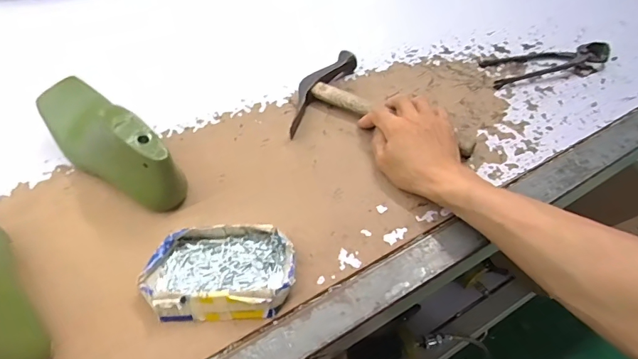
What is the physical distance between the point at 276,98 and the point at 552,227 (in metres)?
0.371

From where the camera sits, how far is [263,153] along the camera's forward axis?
0.499 meters

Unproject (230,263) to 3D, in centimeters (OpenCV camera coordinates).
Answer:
(-8.2, 7.8, 39.7)

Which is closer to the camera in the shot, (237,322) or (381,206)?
(237,322)

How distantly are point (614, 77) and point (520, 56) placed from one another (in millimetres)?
121

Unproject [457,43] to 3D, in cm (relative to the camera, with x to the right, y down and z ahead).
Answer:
(20.7, -20.4, 62.1)

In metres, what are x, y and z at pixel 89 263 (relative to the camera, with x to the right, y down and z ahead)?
(-0.218, 0.080, 0.415)

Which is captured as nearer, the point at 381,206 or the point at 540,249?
the point at 540,249

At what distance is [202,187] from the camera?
0.477 m

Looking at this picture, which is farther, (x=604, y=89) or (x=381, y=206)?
(x=604, y=89)

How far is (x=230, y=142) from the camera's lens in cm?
51.8

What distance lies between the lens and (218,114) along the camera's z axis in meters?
0.549

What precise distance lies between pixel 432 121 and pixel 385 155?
65 millimetres

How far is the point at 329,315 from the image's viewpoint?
1.189 feet

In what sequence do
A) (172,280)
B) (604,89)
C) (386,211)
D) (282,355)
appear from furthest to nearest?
(604,89), (386,211), (172,280), (282,355)

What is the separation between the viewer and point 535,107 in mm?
514

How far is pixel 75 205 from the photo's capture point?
0.464 metres

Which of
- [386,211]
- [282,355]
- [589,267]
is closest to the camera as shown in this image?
[589,267]

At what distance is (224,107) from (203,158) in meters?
0.089

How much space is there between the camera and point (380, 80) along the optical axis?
22.74 inches

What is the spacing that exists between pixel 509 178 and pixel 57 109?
1.686 ft

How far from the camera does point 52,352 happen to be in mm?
361

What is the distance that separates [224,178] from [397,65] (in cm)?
29.2
